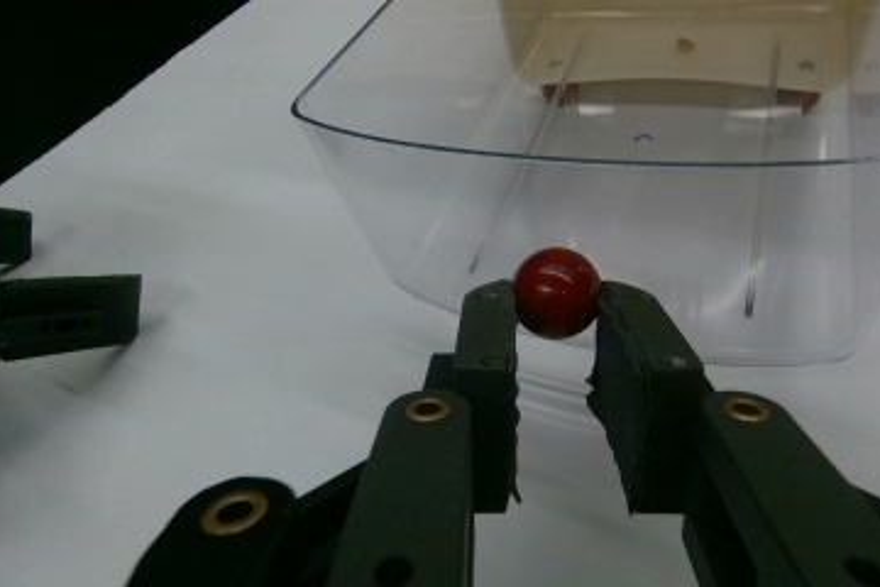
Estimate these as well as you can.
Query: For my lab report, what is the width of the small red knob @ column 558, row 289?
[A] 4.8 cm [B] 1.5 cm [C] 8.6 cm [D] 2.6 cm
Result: [B]
